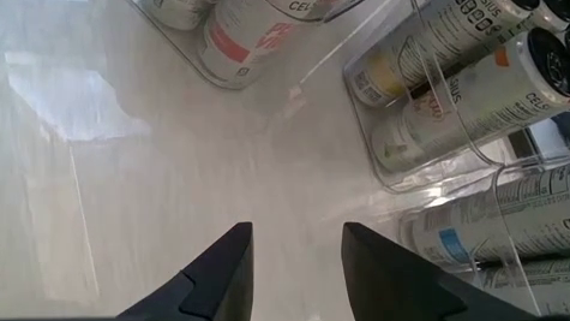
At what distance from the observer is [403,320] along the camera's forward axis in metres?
0.07

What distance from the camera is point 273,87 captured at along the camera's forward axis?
360mm

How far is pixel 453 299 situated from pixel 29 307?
23.3cm

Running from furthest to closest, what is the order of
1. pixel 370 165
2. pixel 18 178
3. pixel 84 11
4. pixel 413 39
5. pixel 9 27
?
pixel 370 165 → pixel 413 39 → pixel 84 11 → pixel 9 27 → pixel 18 178

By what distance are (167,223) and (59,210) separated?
68 mm

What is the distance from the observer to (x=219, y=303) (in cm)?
6.1

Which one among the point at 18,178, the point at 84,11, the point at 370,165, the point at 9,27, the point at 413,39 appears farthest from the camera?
the point at 370,165

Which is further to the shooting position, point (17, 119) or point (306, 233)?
point (306, 233)

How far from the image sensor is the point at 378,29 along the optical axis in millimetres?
476

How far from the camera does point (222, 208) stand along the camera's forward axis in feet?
0.95

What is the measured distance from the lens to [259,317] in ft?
0.90

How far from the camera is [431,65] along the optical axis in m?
0.33

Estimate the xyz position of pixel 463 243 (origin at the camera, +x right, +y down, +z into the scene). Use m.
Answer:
(0.144, 0.067, 0.318)

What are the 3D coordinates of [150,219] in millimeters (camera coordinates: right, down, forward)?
(-92, 40, 260)

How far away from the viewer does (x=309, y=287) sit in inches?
11.98

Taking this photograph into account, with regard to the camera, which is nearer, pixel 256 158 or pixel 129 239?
pixel 129 239

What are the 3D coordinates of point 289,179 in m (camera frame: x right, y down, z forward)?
(0.004, 0.017, 0.332)

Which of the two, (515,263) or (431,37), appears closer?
(515,263)

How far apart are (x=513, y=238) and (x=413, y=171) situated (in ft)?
0.35

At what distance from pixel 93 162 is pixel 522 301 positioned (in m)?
0.31

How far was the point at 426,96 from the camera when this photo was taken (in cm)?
33.0

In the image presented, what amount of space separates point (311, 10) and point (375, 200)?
0.19 metres

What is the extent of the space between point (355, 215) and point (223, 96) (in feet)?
0.52
